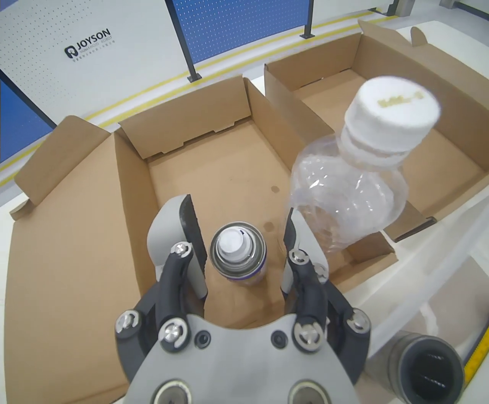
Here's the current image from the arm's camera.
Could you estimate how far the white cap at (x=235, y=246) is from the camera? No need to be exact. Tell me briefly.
Estimated at 5 inches.
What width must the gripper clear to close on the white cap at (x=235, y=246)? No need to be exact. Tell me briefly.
Around 1 inch, I'd say.
